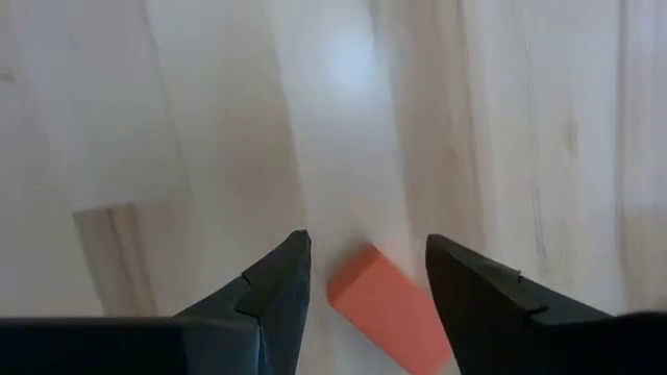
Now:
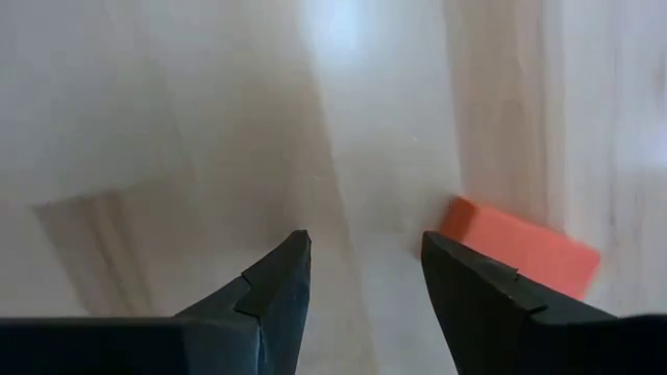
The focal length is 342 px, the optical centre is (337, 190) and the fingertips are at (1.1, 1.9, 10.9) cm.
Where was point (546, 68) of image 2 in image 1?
[475, 120]
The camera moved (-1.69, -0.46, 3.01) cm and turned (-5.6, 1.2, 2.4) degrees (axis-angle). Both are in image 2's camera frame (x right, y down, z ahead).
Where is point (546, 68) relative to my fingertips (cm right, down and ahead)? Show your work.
Same point in image 1: (475, 120)
Lens distortion: small
Corrected for the turn = (475, 120) rotated by (5.6, -1.2, -2.4) degrees = (466, 79)
Disparity in x = 466 - 546 = -80 px
Pixels from centre = 466 - 337 = 129 px
Depth = (focal length · move right - pixels from centre · move ahead) / disparity = (342 · (-1.69) - 129 · 3.01) / (-80) = (-577.98 - 388.29) / (-80) = -966.27 / (-80) = 12.1 cm
Right of the camera = (x - centre x) · depth / focal length = (546 - 337) · 12.1 / 342 = 7.4 cm
Down from the camera = (y - centre y) · depth / focal length = (68 - 190) · 12.1 / 342 = -4.3 cm
Offset = (right, down, depth) - fingertips = (7.4, -4.3, 12.1) - (1.1, 1.9, 10.9) = (6.3, -6.2, 1.2) cm
Between the fingers? no
